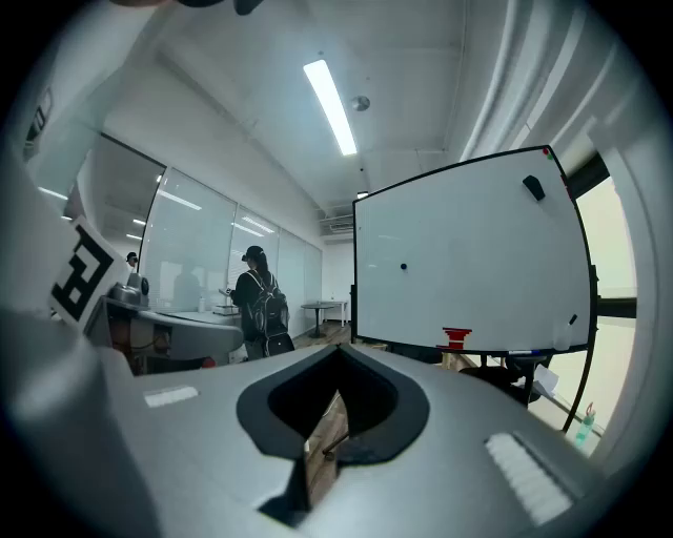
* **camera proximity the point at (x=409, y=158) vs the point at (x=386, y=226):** The point at (x=386, y=226)
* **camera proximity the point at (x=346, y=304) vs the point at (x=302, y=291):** The point at (x=302, y=291)
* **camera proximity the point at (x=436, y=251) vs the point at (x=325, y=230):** The point at (x=436, y=251)
